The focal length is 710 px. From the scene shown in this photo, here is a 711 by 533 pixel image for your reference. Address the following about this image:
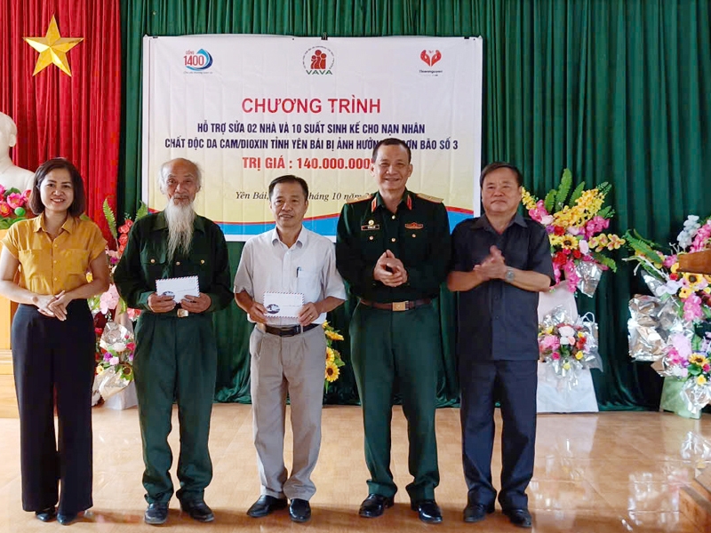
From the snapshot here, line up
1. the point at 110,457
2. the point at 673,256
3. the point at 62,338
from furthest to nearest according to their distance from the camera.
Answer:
the point at 673,256, the point at 110,457, the point at 62,338

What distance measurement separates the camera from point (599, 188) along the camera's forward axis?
5405 mm

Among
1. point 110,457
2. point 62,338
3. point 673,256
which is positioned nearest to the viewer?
point 62,338

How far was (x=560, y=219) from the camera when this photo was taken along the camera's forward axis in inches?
206

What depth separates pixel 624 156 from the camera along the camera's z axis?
215 inches

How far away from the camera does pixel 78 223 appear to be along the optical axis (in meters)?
2.85

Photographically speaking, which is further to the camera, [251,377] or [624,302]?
[624,302]

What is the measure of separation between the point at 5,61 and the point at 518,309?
14.6 ft

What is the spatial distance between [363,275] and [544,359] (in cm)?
267

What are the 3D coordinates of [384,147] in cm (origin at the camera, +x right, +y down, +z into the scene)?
(12, -49, 293)

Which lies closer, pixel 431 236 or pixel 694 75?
pixel 431 236

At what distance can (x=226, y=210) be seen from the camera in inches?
212

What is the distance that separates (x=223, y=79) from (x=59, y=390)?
127 inches

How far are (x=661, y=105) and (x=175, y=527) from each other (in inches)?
182

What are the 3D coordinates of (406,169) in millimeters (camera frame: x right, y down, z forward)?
(209, -401, 2949)

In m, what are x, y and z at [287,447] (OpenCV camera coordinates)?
(-0.39, 1.05, 4.11)

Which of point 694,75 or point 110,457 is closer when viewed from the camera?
point 110,457

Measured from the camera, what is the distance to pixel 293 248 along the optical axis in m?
2.90

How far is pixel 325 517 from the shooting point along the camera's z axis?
2927 mm

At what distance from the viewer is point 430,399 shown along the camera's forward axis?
2.91 m

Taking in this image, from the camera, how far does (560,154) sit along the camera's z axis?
5.47m

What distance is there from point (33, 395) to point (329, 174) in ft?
10.1

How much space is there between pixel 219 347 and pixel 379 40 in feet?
8.67
